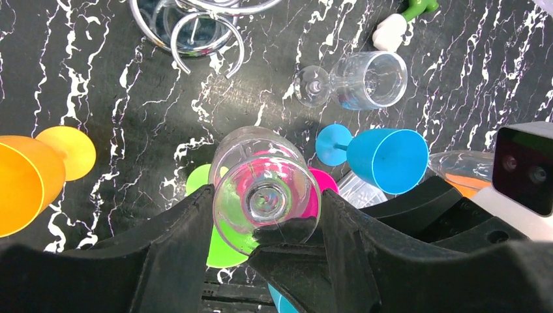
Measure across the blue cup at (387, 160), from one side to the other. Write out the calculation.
Actual size ~ 8.1 cm
Opposite edges: (387, 128), (387, 192)
Size in pixels = 192 - 128 = 64 px
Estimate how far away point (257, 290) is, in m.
0.516
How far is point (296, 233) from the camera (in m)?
0.145
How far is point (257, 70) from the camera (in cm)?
43.5
